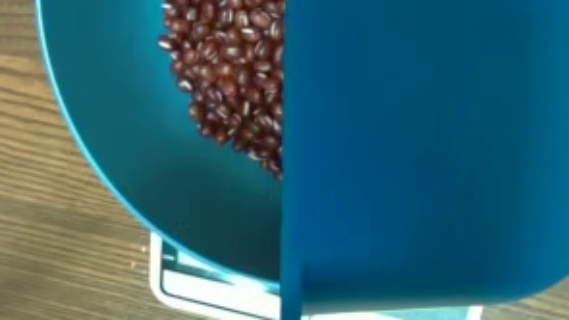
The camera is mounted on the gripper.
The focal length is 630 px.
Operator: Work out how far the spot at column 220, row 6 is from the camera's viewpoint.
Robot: That's 9.0 inches.
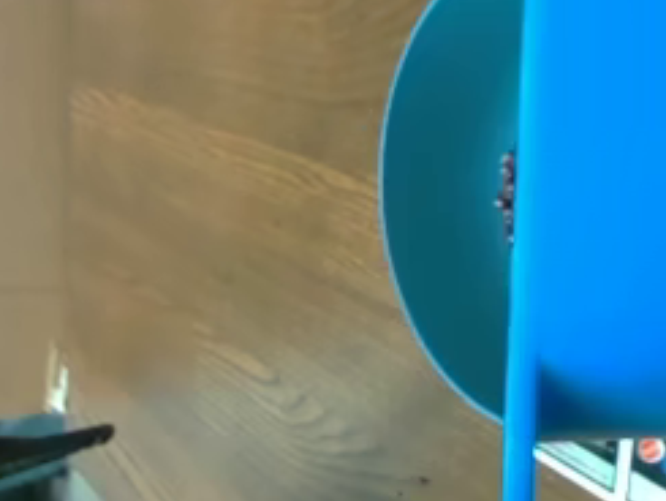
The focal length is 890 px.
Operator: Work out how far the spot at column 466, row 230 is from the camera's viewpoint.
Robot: That's 14.5 inches.
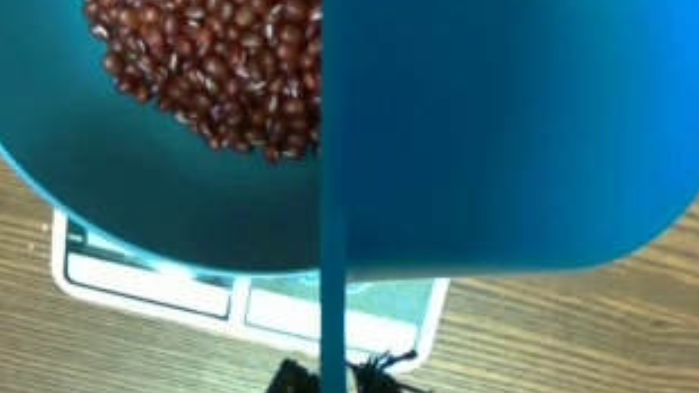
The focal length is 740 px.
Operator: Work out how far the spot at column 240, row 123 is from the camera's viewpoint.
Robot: That's 9.1 inches.
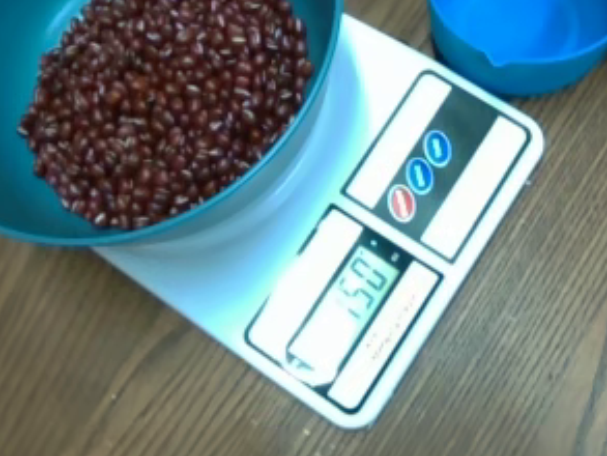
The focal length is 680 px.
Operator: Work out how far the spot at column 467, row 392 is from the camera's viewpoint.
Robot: That's 10.9 inches.
